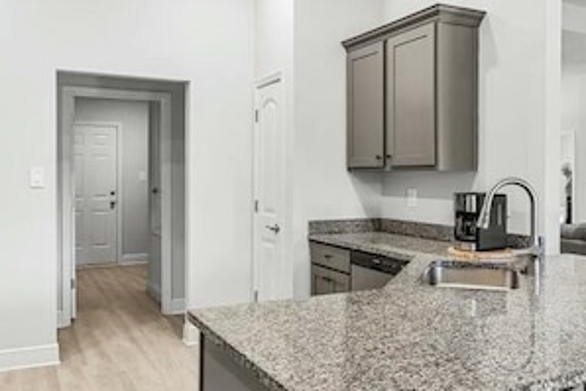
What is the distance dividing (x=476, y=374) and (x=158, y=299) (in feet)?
17.2

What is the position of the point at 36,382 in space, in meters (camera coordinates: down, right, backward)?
(1.15, -1.58, -3.93)

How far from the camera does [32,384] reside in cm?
389

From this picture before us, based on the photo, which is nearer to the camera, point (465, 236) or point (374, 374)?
point (374, 374)

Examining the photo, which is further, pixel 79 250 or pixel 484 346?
pixel 79 250

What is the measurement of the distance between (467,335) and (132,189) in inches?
300

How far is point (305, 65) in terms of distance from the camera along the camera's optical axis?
14.2ft

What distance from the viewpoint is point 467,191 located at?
12.3 ft

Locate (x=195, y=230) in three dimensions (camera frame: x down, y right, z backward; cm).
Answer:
(27, -74, -483)

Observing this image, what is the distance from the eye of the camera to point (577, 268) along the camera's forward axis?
103 inches

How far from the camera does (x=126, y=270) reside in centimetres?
815

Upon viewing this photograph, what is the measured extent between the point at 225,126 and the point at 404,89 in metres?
1.64

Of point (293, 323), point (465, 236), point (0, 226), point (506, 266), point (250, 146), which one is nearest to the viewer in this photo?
point (293, 323)

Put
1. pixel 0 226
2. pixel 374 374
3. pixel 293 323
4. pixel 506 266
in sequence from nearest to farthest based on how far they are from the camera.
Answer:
pixel 374 374 < pixel 293 323 < pixel 506 266 < pixel 0 226

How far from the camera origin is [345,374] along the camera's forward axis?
1198mm

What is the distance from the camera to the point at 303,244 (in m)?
4.34

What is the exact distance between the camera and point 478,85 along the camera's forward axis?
366 cm

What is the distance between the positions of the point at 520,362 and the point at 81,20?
4.02 m

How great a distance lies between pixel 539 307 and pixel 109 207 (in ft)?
24.5

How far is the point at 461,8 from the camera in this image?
11.6 ft

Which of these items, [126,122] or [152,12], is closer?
[152,12]

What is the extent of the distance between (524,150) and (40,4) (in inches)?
130

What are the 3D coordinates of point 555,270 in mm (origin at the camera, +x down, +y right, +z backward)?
(321, 1133, -2612)
